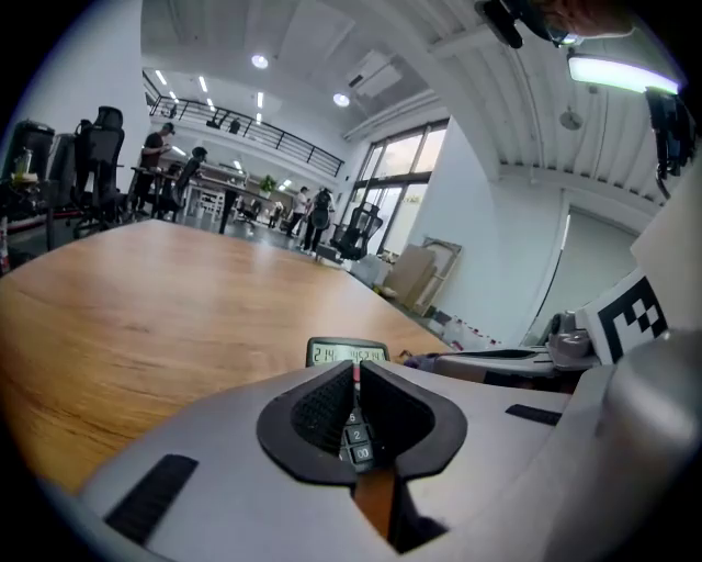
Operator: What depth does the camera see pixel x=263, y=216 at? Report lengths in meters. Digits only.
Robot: 5.70
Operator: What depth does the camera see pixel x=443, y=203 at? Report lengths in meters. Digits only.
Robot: 2.59
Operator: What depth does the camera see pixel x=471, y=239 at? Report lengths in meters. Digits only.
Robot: 2.18
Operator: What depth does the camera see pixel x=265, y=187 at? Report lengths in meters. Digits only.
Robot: 1.32
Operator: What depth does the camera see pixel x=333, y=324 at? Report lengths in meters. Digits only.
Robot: 0.34
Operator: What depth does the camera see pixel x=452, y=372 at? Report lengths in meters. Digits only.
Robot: 0.12
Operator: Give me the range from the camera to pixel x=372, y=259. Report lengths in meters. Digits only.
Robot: 2.93
